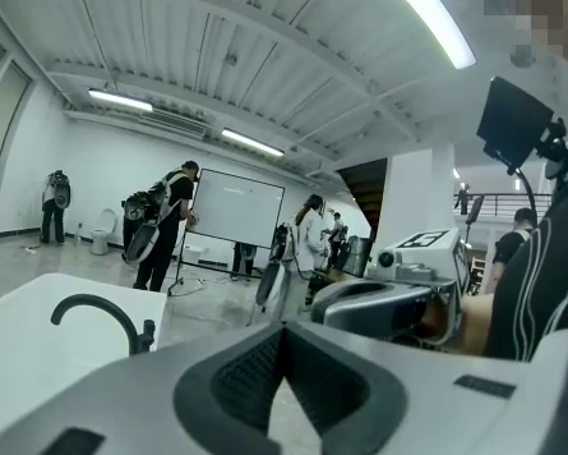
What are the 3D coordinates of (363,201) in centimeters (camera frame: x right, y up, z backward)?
(177.9, 59.0, -412.7)

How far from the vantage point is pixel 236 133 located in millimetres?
2888

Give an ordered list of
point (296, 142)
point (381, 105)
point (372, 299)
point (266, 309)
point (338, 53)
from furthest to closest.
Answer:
point (296, 142), point (266, 309), point (381, 105), point (338, 53), point (372, 299)

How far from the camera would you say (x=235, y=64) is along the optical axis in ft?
5.780

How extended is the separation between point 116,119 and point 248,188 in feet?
9.950

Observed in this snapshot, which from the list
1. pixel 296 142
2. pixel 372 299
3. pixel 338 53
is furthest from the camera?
pixel 296 142

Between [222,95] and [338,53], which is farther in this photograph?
[222,95]

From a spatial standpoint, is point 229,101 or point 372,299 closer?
point 372,299

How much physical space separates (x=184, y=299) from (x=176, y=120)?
296.2 cm

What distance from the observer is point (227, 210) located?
243.9 centimetres

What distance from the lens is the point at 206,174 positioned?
7.775 feet

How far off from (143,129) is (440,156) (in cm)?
473.7

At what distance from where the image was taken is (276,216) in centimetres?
257.2

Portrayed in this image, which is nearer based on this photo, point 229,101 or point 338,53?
point 338,53

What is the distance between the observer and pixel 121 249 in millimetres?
3085

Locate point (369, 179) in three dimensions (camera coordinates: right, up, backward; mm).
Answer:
(1739, 977, -3669)

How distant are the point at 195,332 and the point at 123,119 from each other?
3.881 meters

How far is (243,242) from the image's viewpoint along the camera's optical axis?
2483mm

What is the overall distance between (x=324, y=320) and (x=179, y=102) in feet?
12.196

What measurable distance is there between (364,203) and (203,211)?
11.142 feet

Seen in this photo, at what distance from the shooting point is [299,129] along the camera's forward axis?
9.950 feet

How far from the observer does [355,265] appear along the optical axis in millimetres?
3870

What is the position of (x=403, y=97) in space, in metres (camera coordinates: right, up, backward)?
(1.349, 1.460, -1.718)
